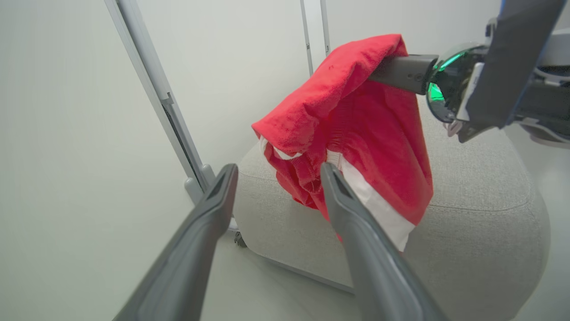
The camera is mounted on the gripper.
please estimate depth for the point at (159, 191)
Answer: 60.8 centimeters
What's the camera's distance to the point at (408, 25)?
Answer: 111.1 centimeters
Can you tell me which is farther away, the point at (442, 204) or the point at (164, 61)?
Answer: The point at (164, 61)
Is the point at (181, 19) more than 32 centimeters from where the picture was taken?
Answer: Yes
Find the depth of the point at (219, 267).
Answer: 66.4 centimeters
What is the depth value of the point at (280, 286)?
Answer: 57.7 centimeters
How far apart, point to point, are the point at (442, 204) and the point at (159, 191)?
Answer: 65.3 centimeters
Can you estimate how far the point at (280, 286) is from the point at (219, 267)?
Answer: 21.0 centimeters
